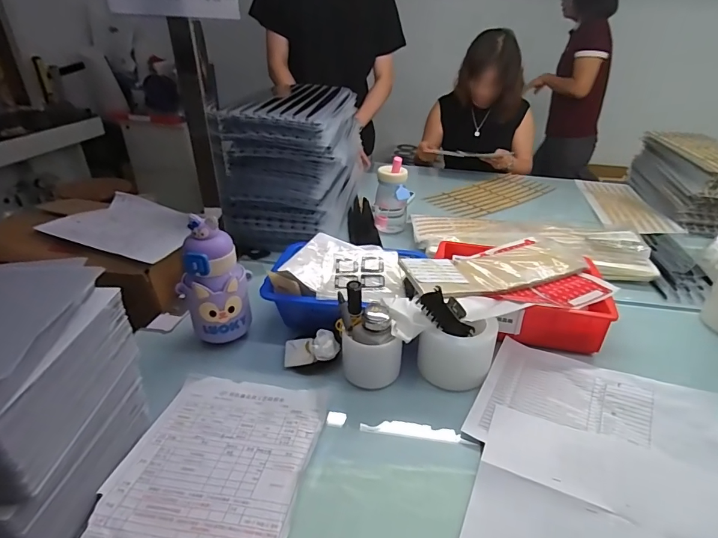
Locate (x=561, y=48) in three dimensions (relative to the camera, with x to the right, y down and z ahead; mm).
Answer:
(1054, -1148, 2052)

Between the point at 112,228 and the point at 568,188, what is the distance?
1.31m

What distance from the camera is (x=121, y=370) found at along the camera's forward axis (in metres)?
0.48

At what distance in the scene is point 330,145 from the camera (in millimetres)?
882

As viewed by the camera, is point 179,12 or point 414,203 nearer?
point 179,12

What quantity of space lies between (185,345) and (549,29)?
2324 mm

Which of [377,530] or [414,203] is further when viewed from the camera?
[414,203]

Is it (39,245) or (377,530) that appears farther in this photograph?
(39,245)

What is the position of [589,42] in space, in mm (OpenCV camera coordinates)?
(1106, -1083, 1878)

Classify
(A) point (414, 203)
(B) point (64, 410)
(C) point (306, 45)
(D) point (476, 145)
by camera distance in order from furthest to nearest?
(D) point (476, 145) > (C) point (306, 45) > (A) point (414, 203) > (B) point (64, 410)

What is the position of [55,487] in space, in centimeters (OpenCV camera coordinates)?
(-26.8, 19.5, 39.7)

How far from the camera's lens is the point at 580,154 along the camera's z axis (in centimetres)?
203.3

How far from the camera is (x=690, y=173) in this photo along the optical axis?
1.06 metres

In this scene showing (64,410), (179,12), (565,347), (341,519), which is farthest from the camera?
(179,12)

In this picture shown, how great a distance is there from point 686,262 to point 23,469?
1.12 m

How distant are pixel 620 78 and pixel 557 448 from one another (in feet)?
6.62

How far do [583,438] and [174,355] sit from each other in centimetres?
61.5

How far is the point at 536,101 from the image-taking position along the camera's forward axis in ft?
6.88

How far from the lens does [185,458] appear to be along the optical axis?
1.647ft

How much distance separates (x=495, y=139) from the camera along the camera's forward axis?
161.4 cm

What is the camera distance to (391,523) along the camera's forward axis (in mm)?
435

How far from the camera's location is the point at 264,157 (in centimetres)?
89.0

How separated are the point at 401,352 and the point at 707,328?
591 millimetres
